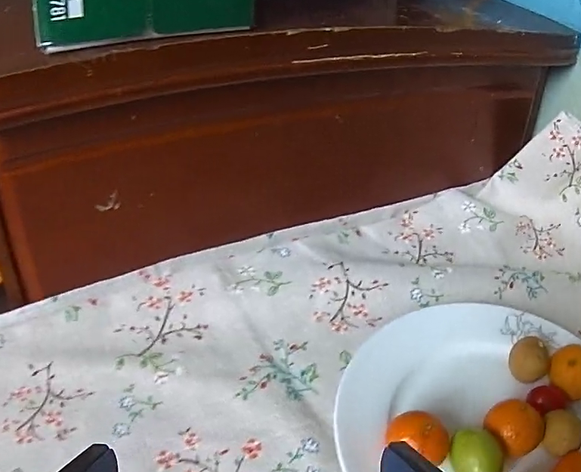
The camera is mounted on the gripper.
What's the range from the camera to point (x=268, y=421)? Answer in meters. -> Maybe 0.289 meters.
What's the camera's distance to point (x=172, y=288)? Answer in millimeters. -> 358 millimeters, roughly.
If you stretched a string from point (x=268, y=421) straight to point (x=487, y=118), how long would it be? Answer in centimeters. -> Estimated: 30.8 centimeters.
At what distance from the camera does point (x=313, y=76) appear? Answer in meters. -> 0.342 meters from the camera.
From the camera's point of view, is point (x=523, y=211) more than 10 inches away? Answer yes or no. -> yes
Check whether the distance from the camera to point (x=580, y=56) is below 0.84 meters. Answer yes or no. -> yes
